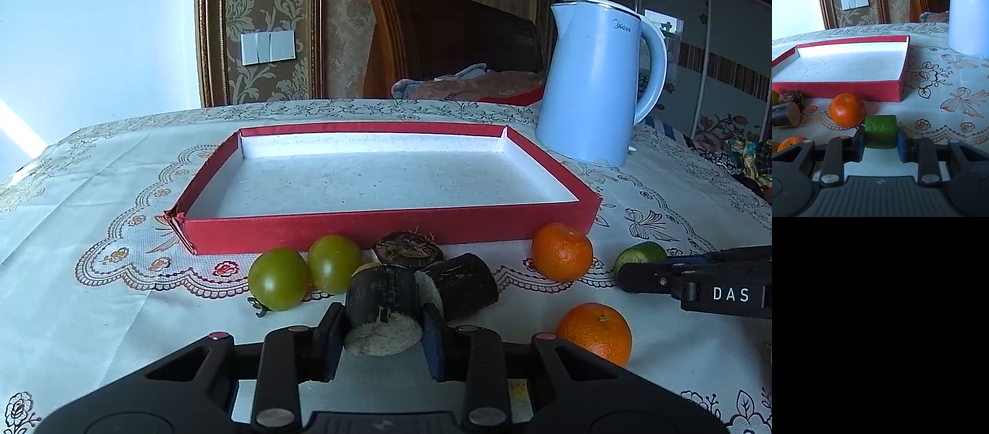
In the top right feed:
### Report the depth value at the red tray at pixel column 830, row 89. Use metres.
0.235m

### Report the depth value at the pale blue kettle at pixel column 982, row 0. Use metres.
0.264m

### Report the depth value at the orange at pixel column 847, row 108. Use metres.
0.186m

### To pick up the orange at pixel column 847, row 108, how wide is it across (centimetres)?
4.3cm

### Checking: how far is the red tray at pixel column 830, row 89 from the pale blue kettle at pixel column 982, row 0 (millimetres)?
330mm

